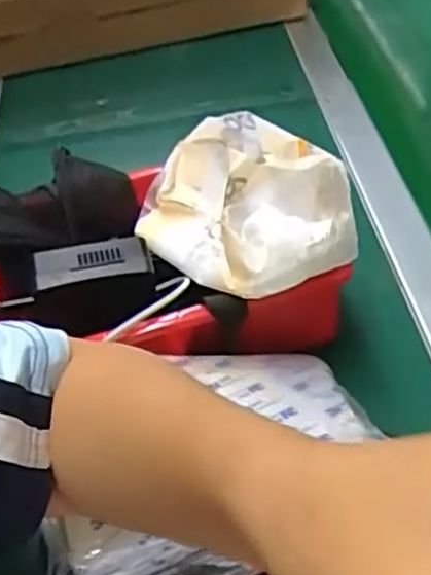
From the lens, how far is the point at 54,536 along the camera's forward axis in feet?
1.257

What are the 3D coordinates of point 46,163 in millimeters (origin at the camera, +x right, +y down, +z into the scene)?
(-174, -128, 758)

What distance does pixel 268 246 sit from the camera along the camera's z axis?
443mm

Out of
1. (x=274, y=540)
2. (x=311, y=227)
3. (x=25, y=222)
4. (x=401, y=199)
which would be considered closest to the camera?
(x=274, y=540)

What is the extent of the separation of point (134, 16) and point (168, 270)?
473 millimetres

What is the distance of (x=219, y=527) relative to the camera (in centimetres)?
19.9

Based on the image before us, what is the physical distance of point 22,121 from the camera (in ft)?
2.574

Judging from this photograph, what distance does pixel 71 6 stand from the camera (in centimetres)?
84.1

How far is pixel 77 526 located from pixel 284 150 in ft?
0.834

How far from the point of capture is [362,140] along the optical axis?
0.681m

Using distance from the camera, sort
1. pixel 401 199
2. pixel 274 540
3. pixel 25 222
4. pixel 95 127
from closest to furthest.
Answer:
pixel 274 540 → pixel 25 222 → pixel 401 199 → pixel 95 127

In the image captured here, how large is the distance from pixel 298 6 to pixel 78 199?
18.62 inches

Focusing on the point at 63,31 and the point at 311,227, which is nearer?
the point at 311,227

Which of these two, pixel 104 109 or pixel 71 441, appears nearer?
pixel 71 441

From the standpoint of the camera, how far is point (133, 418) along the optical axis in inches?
10.45

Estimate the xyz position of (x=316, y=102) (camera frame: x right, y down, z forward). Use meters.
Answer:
(0.105, -0.191, 0.745)

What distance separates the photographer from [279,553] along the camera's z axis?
160 millimetres

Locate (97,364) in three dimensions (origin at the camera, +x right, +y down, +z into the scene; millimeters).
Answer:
(-52, 34, 318)

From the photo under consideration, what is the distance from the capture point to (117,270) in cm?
45.9

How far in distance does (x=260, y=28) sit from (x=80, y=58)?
0.222m

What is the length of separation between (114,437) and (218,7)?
2.366 feet

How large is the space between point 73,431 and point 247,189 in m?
0.201

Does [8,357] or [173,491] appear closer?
[173,491]
